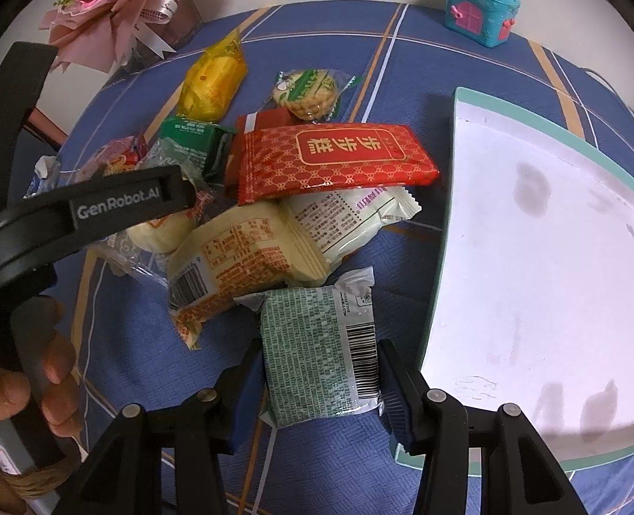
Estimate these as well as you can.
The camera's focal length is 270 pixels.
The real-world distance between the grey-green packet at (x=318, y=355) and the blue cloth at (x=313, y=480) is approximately 9 centimetres.
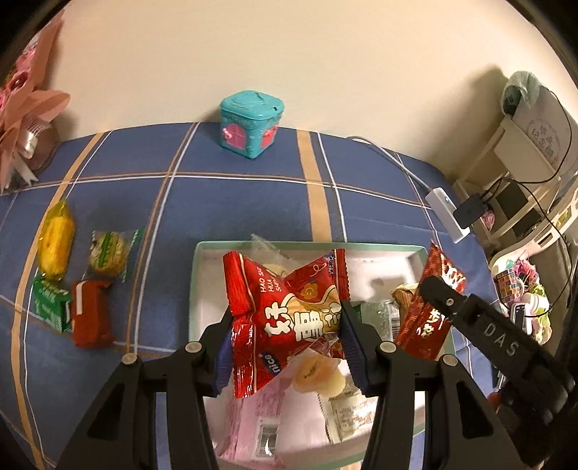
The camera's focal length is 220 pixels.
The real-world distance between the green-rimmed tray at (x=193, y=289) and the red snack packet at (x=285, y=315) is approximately 12 centimetres.
